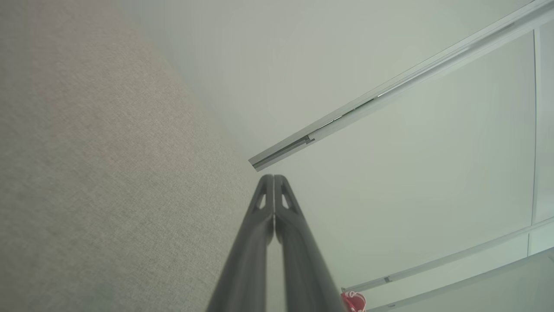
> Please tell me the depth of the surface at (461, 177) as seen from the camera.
83cm
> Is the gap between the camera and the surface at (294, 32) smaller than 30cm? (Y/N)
N
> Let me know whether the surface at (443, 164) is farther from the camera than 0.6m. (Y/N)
Y
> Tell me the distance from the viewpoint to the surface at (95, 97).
19cm
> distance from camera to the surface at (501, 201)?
87cm
